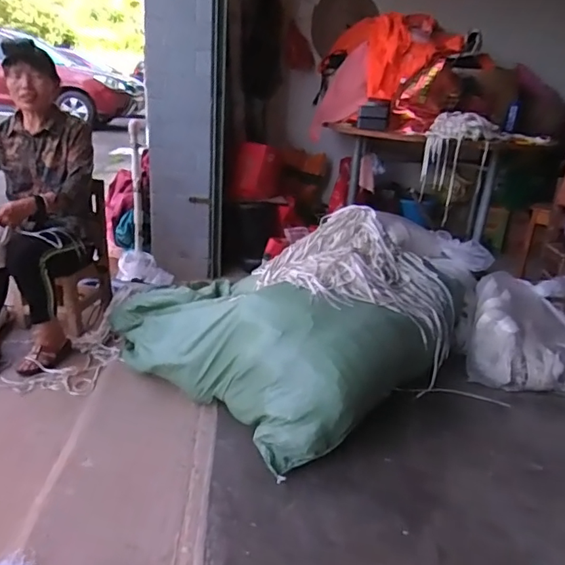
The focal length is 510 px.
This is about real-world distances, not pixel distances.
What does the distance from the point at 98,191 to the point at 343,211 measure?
39.60 inches

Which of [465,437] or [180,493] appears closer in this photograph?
[180,493]

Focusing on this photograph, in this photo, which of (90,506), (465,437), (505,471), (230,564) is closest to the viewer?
(230,564)

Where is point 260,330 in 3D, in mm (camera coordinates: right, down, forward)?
(-60, 129, 1376)

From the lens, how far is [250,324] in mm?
1400

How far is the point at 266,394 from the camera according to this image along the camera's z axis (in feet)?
4.374

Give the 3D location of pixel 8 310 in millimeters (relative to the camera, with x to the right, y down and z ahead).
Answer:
(-1184, 119, 2213)

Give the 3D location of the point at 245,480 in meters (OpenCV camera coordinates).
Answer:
(-0.096, 0.508, 1.317)

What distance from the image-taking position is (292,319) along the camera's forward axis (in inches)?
53.82

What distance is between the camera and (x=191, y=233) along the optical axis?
2647mm

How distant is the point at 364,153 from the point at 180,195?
3.423 ft

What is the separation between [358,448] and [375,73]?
1.981 m

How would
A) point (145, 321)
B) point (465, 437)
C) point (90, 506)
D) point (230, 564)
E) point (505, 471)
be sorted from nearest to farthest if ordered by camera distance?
point (230, 564) → point (90, 506) → point (505, 471) → point (465, 437) → point (145, 321)

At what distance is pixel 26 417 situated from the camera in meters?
1.633

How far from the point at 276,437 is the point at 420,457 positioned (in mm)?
451

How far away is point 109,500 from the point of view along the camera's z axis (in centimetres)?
125.1

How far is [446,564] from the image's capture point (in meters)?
1.144

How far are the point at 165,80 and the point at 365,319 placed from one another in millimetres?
1529

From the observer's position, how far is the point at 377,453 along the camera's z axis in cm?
145.6

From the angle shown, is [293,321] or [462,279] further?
[462,279]

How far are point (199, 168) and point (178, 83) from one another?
0.393 m

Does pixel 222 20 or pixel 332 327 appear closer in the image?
pixel 332 327

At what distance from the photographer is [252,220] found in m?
2.582
